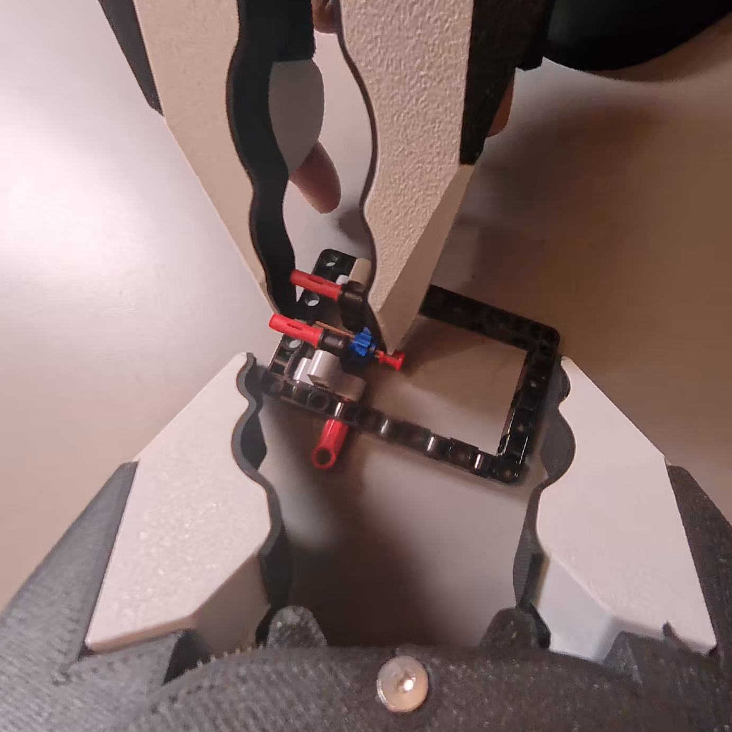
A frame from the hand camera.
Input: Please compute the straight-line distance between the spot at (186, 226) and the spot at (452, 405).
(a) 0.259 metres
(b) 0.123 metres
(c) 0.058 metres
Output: b
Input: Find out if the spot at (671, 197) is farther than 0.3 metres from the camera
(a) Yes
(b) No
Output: b
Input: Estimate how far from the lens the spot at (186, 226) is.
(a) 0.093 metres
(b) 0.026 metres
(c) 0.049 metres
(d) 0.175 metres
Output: d
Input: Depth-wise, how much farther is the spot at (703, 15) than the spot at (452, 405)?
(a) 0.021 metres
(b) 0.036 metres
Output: b
